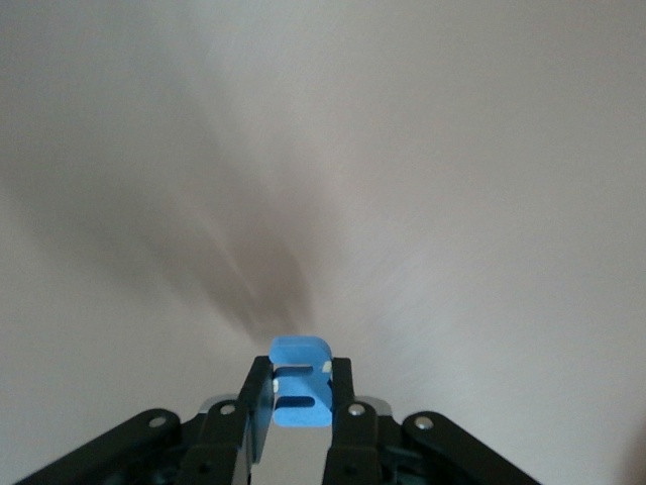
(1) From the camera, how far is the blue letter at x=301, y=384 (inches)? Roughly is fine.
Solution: 6 in
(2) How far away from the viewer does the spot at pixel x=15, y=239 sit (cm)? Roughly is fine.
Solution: 17 cm
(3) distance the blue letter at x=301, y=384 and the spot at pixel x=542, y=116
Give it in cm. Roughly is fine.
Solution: 16 cm
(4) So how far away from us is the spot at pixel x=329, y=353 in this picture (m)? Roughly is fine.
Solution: 0.15 m
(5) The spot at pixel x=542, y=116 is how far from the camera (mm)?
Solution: 181 mm
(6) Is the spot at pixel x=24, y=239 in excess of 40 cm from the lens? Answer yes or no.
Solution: no
